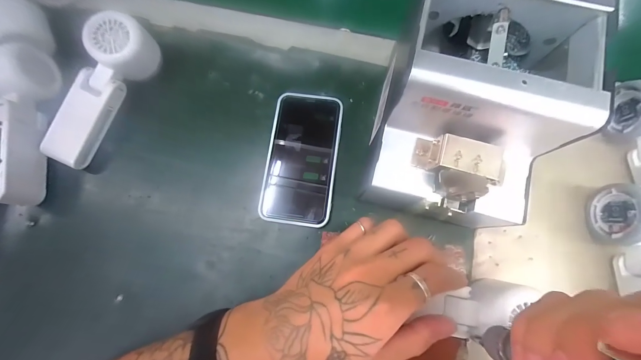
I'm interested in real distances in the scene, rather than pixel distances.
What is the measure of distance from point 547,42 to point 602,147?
0.598 ft

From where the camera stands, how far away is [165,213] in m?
0.303

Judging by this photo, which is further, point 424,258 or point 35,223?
point 35,223

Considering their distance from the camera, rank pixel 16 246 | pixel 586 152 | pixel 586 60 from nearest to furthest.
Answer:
pixel 586 60 → pixel 16 246 → pixel 586 152

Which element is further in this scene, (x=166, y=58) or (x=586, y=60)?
(x=166, y=58)

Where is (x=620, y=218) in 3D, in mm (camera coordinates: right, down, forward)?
(284, 37, 272)

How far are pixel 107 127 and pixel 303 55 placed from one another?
9.03 inches

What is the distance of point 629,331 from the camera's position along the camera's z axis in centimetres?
9.8

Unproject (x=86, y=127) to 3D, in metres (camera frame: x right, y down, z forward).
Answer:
(-0.236, -0.053, 0.289)

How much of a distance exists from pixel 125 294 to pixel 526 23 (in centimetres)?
42.5

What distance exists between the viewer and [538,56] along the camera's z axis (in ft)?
0.776

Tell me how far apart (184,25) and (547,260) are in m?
0.484

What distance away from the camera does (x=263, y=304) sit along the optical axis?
225 mm

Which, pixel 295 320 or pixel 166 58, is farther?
pixel 166 58

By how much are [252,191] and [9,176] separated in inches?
8.59

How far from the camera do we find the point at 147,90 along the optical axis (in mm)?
318

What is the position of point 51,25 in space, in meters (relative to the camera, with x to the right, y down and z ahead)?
(-0.314, -0.181, 0.334)

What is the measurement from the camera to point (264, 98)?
33.3 cm

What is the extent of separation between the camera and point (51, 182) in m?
0.301

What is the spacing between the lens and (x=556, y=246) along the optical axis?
0.967ft

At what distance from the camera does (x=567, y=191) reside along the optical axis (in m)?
0.310

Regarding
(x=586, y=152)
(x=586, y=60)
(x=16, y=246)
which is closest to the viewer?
(x=586, y=60)

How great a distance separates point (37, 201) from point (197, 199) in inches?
6.24
